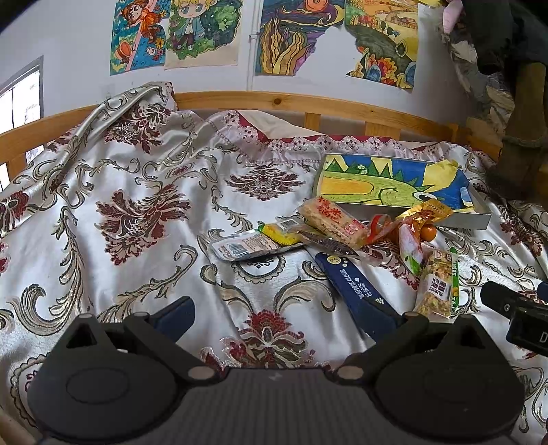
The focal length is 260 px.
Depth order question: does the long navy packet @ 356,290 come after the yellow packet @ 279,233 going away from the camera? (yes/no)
No.
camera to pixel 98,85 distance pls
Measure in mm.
659 millimeters.
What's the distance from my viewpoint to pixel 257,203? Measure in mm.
452 millimeters.
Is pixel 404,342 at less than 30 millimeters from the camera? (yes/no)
No.
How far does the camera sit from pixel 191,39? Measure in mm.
600 millimeters.
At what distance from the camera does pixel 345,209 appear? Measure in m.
0.42 meters.
